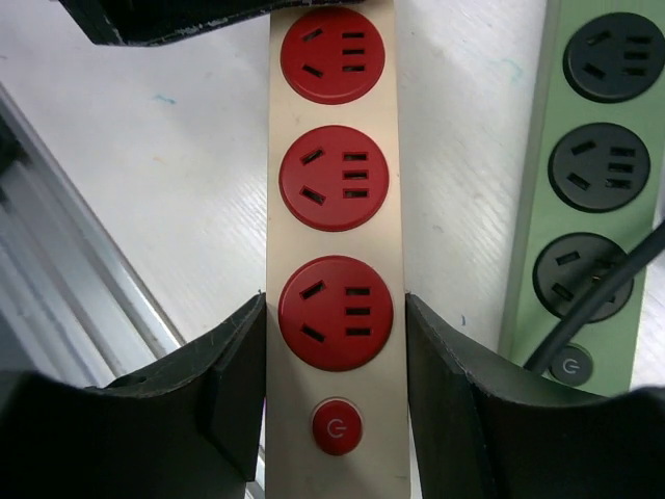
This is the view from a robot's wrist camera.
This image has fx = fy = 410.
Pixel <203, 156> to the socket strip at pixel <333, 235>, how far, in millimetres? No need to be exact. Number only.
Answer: 140
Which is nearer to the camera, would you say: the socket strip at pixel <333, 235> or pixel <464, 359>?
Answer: pixel <464, 359>
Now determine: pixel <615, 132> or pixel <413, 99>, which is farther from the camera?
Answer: pixel <413, 99>
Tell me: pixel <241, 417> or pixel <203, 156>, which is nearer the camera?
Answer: pixel <241, 417>
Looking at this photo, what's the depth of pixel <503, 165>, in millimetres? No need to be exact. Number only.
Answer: 198
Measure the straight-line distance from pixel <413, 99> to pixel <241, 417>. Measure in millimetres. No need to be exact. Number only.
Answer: 176
